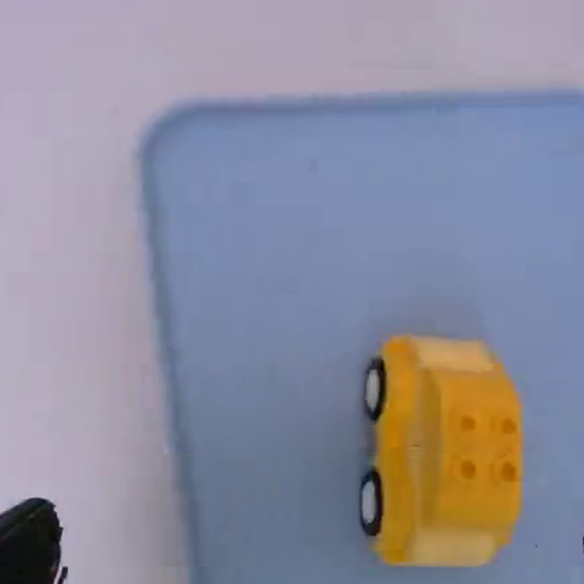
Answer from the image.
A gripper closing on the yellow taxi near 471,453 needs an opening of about 6.0 centimeters.
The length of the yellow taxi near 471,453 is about 9.1 centimeters.
